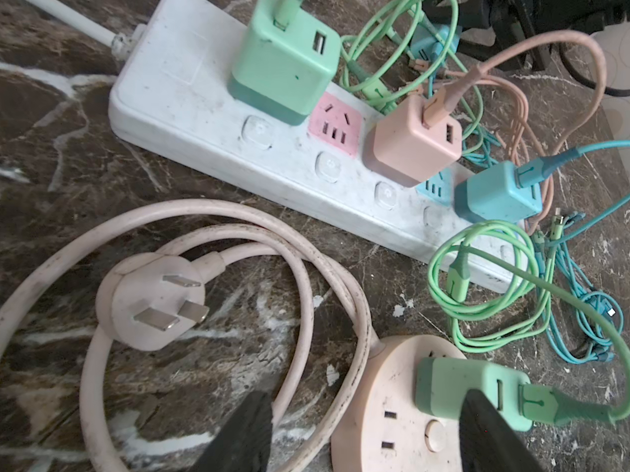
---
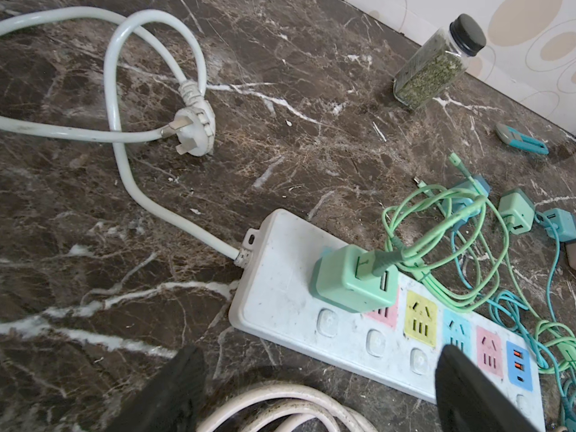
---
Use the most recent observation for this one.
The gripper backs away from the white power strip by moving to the left.
